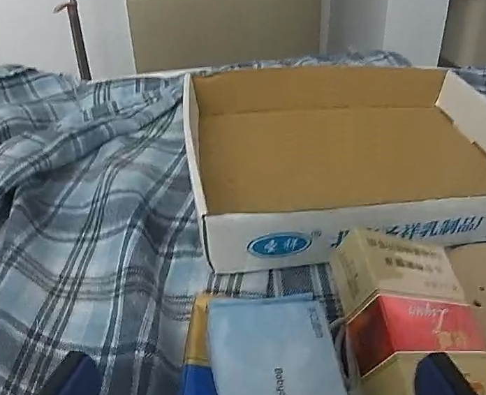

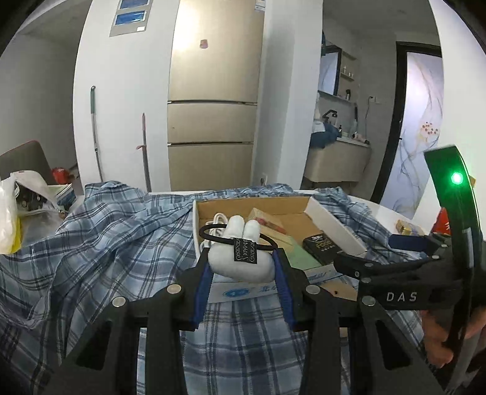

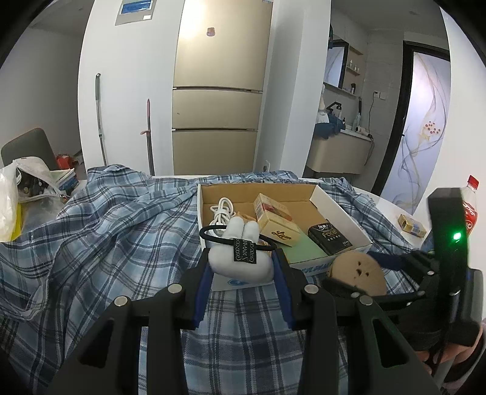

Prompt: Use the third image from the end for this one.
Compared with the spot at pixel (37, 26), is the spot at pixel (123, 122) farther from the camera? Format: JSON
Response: {"answer": false}

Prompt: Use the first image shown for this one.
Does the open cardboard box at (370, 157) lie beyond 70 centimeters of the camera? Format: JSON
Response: {"answer": false}

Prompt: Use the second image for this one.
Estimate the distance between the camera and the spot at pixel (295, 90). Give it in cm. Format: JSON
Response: {"answer_cm": 114.2}

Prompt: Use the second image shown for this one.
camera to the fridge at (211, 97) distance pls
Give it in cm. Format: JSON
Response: {"answer_cm": 95.1}

